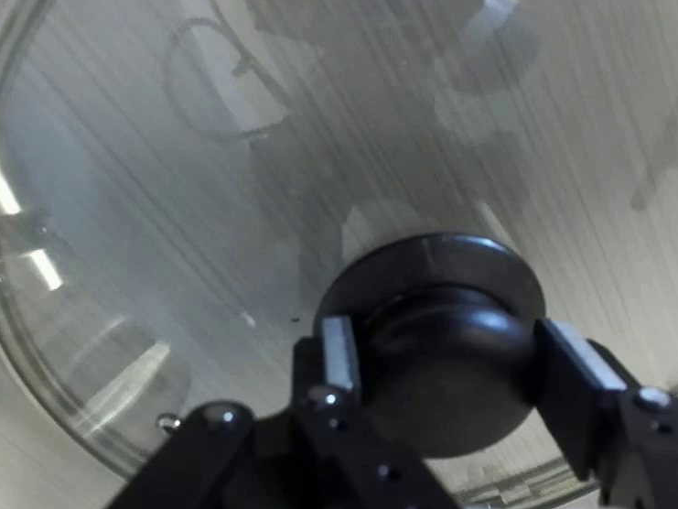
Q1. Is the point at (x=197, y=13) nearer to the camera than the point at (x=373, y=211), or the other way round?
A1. the point at (x=197, y=13)

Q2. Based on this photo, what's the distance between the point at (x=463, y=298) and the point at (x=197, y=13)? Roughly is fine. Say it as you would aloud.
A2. ninety-one millimetres

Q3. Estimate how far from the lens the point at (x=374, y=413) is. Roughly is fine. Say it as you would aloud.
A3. one hundred fifty-six millimetres

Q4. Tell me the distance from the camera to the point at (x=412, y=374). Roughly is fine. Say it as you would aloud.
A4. one hundred fifty-two millimetres

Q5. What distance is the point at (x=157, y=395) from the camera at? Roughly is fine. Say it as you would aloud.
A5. two hundred twenty-seven millimetres

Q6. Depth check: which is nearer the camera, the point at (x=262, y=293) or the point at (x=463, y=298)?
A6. the point at (x=463, y=298)

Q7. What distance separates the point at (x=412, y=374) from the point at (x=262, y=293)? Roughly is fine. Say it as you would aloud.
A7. sixty-nine millimetres

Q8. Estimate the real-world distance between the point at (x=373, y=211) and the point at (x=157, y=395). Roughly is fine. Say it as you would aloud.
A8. one hundred millimetres

